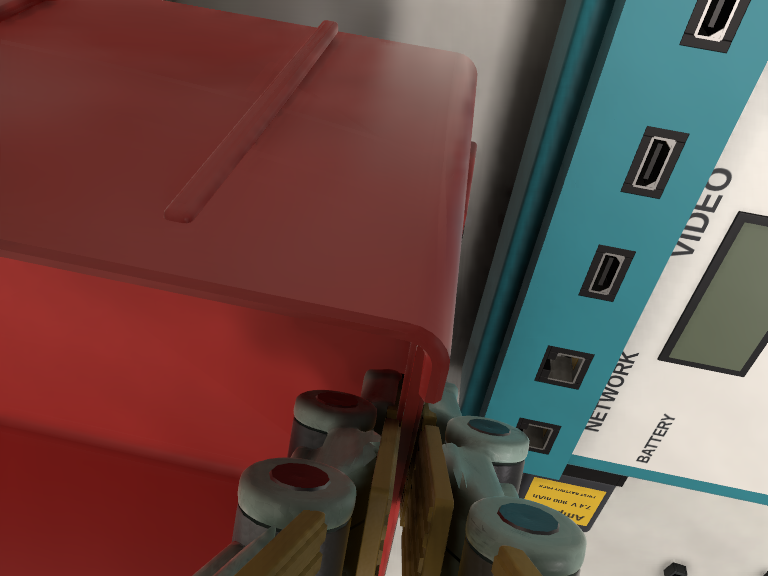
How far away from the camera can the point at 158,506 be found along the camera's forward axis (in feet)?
0.888

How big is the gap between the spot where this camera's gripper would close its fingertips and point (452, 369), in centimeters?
13.4

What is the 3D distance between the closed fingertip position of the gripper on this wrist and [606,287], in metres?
0.084

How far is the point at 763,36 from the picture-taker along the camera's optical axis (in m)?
0.163

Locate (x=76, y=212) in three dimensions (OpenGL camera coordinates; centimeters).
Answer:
(-4.1, 1.0, -9.0)

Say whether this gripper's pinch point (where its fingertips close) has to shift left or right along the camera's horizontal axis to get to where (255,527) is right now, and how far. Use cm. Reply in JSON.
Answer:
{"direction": "left", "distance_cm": 2.7}

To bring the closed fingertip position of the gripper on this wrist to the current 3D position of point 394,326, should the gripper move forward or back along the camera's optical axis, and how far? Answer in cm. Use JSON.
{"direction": "back", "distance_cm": 11.5}

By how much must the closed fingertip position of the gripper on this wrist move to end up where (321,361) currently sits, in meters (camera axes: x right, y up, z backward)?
(-0.028, 0.020, -0.043)

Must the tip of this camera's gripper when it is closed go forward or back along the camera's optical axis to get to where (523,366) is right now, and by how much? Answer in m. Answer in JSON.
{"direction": "forward", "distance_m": 0.049}

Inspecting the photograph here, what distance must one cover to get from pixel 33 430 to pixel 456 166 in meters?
0.253

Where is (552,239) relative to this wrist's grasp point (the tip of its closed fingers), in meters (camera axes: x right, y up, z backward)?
(0.047, 0.061, -0.013)

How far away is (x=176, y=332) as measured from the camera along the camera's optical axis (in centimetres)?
24.2

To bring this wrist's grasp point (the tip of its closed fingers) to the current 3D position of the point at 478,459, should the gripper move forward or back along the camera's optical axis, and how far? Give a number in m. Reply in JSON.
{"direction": "back", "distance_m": 0.042}

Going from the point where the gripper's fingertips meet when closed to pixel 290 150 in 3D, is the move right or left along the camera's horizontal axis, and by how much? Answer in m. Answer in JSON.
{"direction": "left", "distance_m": 0.021}

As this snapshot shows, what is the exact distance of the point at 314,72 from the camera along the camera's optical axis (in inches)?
5.58

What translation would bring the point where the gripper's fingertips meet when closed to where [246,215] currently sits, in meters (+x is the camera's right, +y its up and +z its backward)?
(-0.025, 0.056, 0.100)

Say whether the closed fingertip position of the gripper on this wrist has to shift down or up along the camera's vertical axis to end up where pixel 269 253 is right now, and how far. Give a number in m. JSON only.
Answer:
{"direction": "up", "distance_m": 0.050}

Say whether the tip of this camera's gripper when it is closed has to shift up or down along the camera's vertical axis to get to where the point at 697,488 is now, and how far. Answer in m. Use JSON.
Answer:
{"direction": "down", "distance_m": 0.041}

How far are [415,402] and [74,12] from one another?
0.394 ft

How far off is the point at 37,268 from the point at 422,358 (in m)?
0.156
